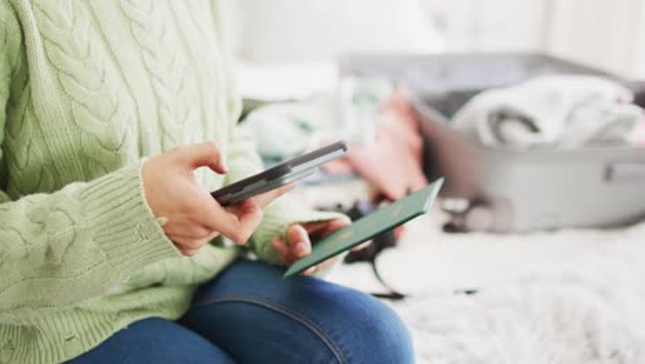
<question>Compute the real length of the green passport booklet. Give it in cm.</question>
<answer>13.7 centimetres</answer>
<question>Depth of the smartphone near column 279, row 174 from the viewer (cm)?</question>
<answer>66.7 centimetres</answer>
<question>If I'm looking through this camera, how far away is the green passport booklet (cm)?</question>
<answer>74.4 centimetres</answer>
